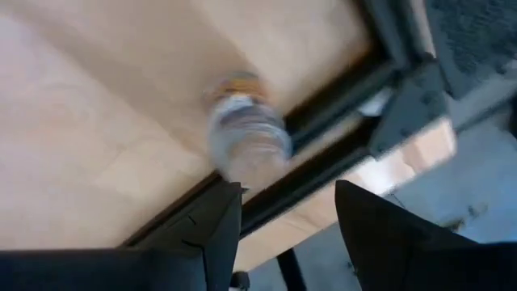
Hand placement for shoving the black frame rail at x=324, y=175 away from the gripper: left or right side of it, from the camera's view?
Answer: left
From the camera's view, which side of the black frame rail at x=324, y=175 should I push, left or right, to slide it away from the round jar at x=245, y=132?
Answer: left
